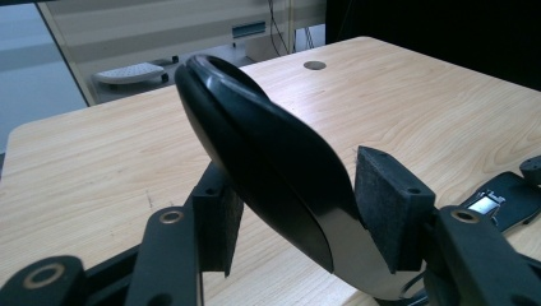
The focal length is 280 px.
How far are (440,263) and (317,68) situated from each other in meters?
0.573

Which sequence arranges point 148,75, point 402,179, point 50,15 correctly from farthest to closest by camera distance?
point 148,75 → point 50,15 → point 402,179

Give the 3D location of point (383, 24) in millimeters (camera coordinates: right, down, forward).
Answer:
(583, -664, 1430)

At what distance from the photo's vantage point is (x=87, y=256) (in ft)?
0.860

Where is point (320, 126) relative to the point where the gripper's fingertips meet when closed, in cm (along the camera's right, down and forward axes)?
(6.6, -4.6, 30.9)

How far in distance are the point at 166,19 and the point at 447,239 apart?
1553 millimetres

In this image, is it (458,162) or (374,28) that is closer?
(458,162)

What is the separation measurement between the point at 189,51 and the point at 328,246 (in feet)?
5.263

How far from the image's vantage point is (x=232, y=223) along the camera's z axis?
0.085 metres

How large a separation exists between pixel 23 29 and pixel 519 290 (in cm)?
147.1

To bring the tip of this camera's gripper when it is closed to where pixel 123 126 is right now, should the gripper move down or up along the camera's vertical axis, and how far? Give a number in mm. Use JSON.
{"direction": "up", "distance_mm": 48}

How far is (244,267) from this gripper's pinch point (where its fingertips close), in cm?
17.3

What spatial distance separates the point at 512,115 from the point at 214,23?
4.611ft

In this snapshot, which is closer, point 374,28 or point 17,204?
point 17,204

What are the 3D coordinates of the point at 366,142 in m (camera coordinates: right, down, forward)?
(0.135, -0.015, 0.390)

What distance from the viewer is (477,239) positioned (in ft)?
0.192

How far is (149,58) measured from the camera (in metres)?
1.408

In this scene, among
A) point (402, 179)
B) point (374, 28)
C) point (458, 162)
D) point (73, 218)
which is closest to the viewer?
point (402, 179)

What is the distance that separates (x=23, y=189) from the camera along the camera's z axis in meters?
0.331

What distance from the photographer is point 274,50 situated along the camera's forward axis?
1.773m

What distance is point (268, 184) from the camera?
0.067 m

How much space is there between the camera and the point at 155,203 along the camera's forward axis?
12.28 inches

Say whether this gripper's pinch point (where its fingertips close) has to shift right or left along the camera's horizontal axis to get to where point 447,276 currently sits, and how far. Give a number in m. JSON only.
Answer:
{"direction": "right", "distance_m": 0.031}

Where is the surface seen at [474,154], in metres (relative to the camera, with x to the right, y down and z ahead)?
(0.269, 0.003, 0.364)

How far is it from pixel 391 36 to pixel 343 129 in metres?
1.252

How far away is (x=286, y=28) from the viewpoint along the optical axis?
1.687 meters

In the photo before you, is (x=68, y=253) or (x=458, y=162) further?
(x=458, y=162)
